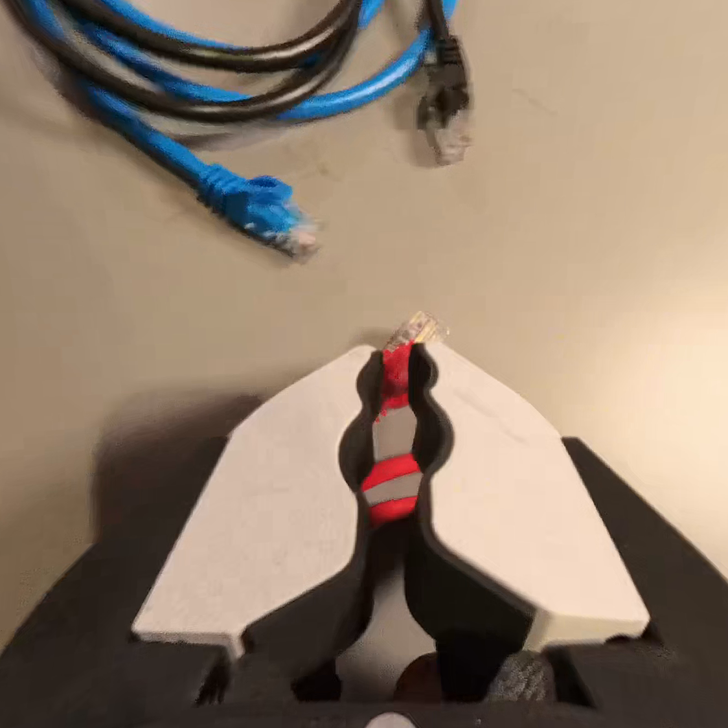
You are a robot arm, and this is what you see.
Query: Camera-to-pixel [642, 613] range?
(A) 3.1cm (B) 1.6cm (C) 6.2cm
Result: C
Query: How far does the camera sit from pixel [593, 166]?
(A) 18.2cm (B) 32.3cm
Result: A
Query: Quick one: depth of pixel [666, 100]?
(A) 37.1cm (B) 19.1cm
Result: B
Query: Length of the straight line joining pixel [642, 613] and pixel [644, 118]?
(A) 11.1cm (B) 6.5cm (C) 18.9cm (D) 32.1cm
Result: C
